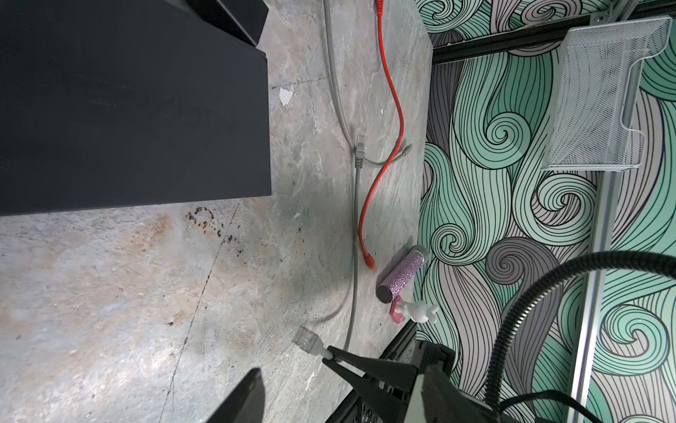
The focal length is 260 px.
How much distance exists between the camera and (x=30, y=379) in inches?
5.03

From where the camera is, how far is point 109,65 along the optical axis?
130 mm

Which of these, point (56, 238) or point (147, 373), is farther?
point (147, 373)

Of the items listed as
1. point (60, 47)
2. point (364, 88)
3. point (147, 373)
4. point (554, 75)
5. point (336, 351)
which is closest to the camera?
point (60, 47)

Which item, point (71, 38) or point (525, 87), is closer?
point (71, 38)

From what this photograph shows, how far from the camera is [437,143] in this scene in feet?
2.60

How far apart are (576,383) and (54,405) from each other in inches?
35.23

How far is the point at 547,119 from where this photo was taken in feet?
2.17

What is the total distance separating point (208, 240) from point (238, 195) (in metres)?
0.04

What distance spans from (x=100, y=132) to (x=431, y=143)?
79.2cm

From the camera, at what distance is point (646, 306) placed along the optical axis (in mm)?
557

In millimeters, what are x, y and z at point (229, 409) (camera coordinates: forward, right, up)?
(70, -29, -50)

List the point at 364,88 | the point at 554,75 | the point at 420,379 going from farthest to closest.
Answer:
the point at 554,75 > the point at 364,88 > the point at 420,379

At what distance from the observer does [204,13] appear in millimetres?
187

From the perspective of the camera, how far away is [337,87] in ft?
1.12

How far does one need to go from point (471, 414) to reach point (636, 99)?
0.81 metres

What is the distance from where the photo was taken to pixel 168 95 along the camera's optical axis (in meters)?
0.15

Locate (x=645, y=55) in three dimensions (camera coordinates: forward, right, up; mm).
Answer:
(530, 611, 289)

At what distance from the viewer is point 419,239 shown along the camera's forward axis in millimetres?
807

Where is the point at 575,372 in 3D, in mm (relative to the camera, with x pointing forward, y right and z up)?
(595, 563, -355)

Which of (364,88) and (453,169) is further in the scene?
(453,169)

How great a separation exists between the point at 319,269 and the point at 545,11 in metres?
0.76

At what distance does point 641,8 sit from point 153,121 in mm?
891
